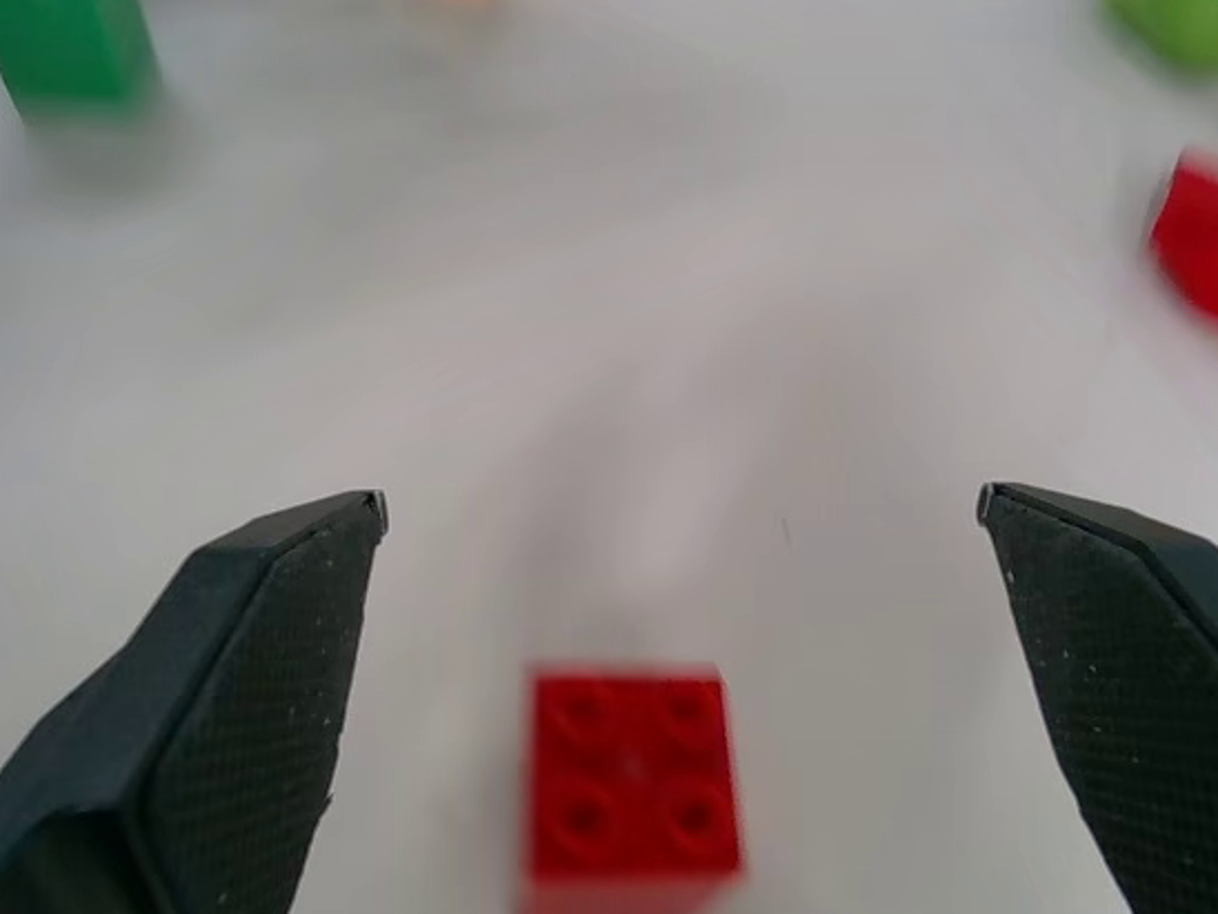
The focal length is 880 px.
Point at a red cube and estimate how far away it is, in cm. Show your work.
Pixel: (627, 788)
Endpoints: (523, 798), (736, 798)
Apparent span = 736 - 523 = 213 px
Actual span ≈ 3.1 cm
Depth = focal length × actual span / apparent span = 880 × 3.1 / 213 = 12.8 cm
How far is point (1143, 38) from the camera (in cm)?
40.9
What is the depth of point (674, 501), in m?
0.206
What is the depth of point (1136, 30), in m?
0.413
